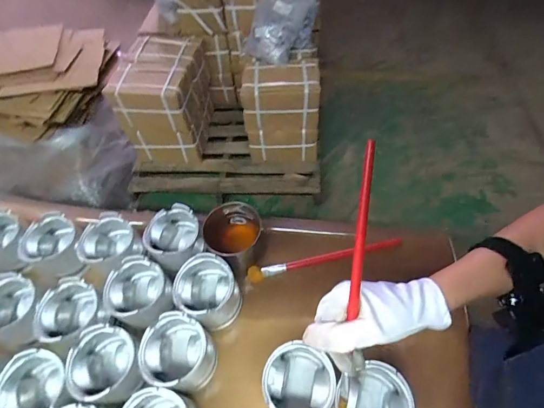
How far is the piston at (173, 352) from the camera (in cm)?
48.2
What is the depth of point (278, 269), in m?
0.58
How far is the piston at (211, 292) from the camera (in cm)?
52.7
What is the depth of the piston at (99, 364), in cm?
47.8
